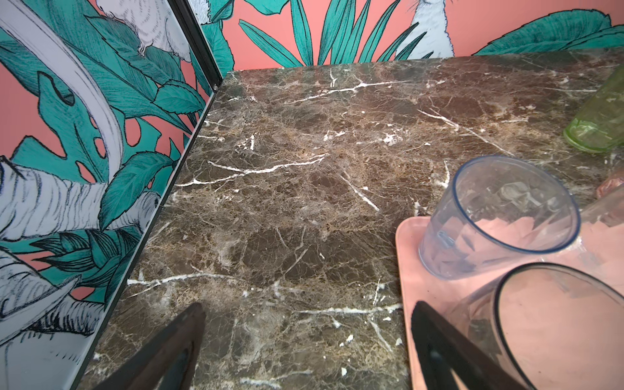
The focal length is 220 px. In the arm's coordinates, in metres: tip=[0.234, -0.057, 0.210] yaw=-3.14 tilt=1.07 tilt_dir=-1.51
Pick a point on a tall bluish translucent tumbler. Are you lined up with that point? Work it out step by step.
Tall bluish translucent tumbler: pixel (534, 222)
Going straight down, the gripper lands at: (320, 336)
Offset right in the picture ≈ 0.191 m
Offset up in the picture ≈ 0.071 m
Picture right, in the arm's axes = (cos(yaw), sin(yaw)) = (cos(-3.14), sin(-3.14)) = (-1.000, -0.002)
Picture up, in the arm's axes = (-sin(yaw), cos(yaw)) = (0.002, -1.000)
Move = offset right × picture right + offset up × picture up = 0.191 × (-1.000, -0.002) + 0.071 × (0.002, -1.000) = (-0.191, -0.071) m
Target = tip + move = (0.234, -0.057) + (-0.191, -0.071) = (0.043, -0.128) m
Length of the move = √((-0.191)² + (-0.071)²) = 0.204 m
Lined up (within 0.02 m)? 0.204 ≥ 0.02, so no
